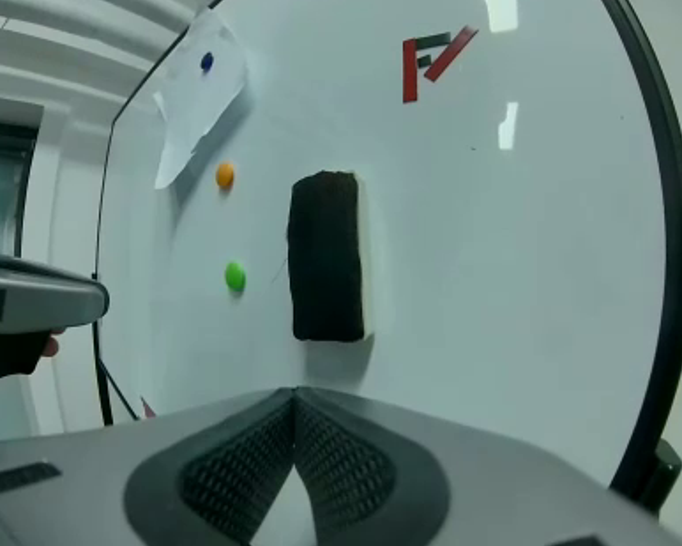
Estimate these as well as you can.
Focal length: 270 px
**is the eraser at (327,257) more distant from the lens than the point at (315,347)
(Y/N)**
N

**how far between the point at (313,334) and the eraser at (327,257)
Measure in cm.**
5 cm

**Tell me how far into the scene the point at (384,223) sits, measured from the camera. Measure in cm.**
18 cm

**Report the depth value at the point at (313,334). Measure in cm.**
17 cm

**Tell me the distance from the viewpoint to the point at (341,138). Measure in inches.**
8 in

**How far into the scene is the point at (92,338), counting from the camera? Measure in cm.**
74 cm

